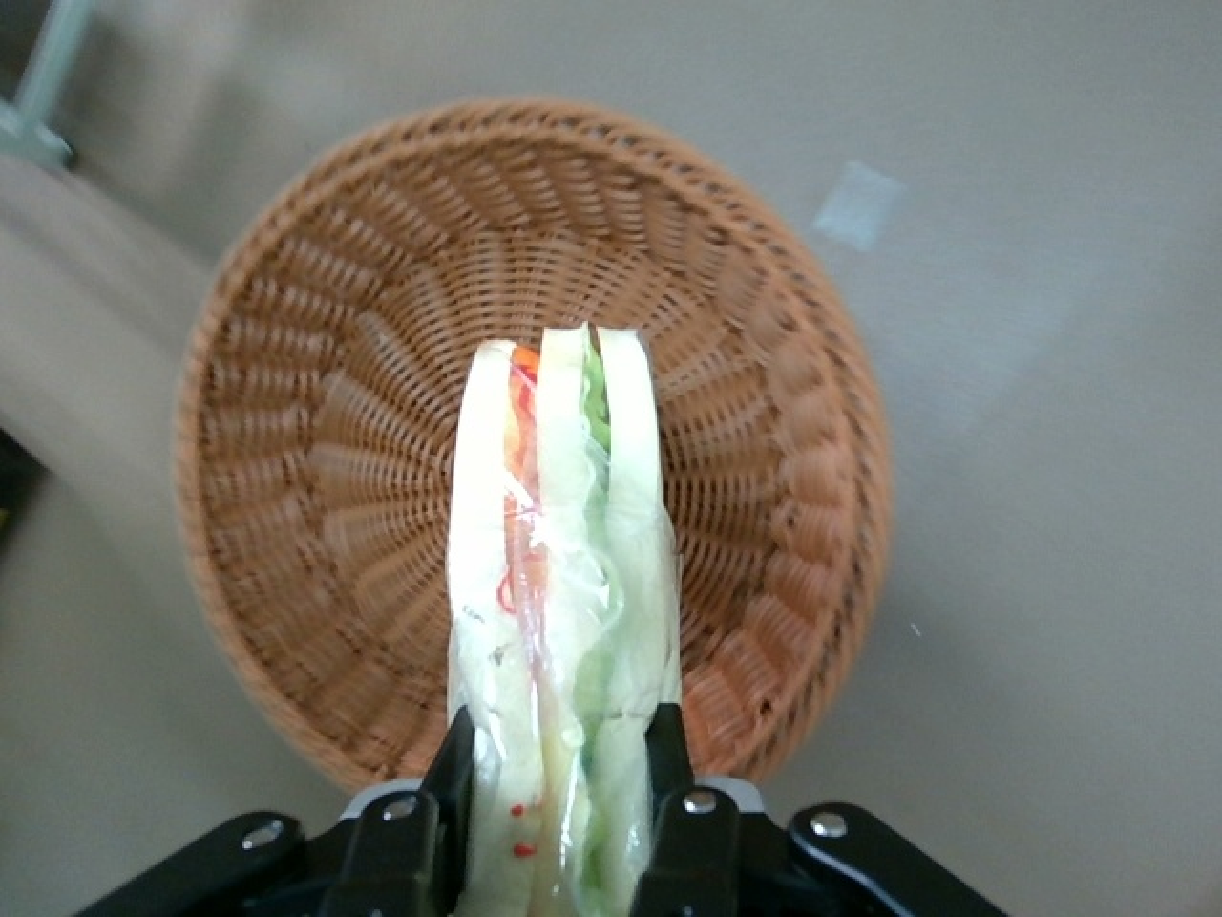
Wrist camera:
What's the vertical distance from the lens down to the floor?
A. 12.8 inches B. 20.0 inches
A

